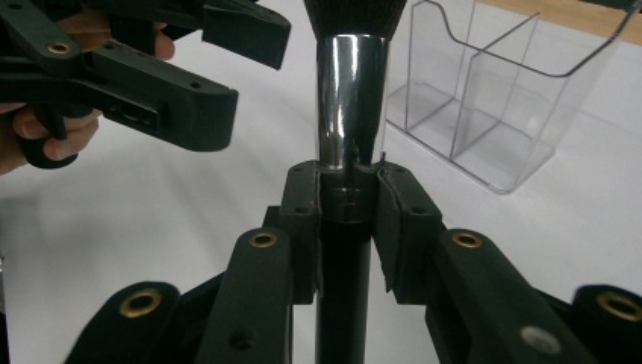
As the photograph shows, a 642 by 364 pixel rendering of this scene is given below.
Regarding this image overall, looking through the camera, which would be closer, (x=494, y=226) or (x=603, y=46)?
(x=603, y=46)

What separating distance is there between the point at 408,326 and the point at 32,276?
0.242 m

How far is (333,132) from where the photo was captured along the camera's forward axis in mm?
79

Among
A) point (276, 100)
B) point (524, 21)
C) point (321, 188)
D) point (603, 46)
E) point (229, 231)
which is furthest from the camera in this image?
point (276, 100)

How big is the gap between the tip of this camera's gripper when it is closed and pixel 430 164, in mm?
139

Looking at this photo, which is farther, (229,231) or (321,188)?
(229,231)

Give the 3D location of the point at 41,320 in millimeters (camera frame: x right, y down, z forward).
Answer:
(-168, 84, 197)

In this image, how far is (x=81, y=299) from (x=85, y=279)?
0.013m

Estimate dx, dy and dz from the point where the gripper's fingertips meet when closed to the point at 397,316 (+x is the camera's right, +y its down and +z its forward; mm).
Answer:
(32, 64, 60)

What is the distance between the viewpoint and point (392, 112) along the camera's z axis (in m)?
0.253

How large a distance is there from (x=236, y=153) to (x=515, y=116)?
0.641 ft

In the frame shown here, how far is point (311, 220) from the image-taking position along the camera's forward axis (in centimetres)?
6.8

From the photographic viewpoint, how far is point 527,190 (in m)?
0.207

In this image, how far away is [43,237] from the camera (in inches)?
9.35

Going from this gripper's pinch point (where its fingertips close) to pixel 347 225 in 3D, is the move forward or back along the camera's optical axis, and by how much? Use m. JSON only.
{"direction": "back", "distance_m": 0.029}

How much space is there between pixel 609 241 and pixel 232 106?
0.687ft

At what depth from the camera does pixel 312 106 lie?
29.1 cm

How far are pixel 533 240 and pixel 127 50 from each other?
211 millimetres

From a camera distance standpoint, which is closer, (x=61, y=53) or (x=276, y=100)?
(x=61, y=53)

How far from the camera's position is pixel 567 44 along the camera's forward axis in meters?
0.180

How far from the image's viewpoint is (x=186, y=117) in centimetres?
9.6

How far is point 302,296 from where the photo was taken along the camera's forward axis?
0.074 m

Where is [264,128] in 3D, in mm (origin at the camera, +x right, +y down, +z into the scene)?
(-48, -46, 283)

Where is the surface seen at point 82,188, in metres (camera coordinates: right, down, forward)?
(-0.192, 0.006, 0.264)

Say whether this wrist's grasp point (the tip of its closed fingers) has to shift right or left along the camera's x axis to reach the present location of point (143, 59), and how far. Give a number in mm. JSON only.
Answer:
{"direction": "left", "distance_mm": 56}

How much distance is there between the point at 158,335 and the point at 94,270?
211 mm

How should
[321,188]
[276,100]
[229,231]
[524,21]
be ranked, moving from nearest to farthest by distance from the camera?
1. [321,188]
2. [524,21]
3. [229,231]
4. [276,100]
